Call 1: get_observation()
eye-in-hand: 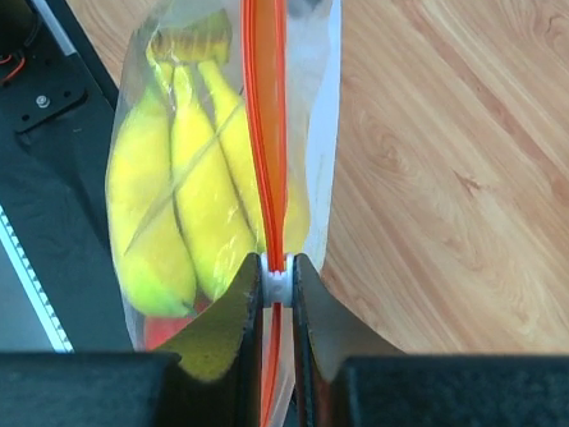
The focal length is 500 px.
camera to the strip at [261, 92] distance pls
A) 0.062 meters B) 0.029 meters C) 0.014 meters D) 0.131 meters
D
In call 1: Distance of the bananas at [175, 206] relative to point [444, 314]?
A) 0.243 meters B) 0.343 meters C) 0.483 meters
A
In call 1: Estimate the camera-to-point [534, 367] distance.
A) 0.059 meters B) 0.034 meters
B
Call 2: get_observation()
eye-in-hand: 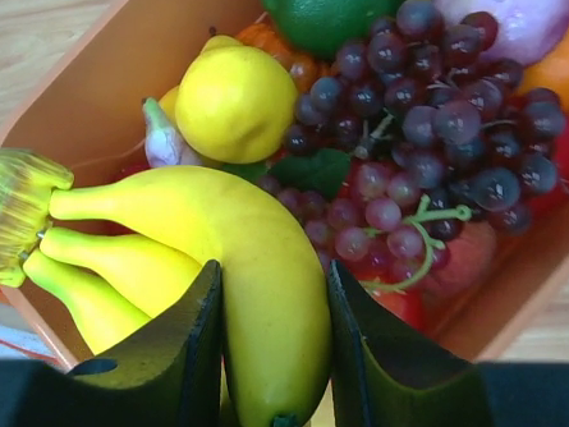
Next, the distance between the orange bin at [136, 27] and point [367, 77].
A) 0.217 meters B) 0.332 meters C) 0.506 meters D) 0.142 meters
D
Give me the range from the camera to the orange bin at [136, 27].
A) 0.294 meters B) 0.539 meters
A
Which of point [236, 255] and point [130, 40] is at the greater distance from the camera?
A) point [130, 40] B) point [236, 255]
A
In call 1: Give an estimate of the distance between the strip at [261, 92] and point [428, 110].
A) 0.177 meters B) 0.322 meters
B
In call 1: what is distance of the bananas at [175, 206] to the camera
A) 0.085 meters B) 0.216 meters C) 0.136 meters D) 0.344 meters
B
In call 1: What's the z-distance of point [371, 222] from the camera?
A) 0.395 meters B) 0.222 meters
A
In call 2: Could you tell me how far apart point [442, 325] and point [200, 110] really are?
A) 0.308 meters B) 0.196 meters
B
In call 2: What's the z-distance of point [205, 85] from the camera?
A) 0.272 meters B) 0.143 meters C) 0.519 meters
A
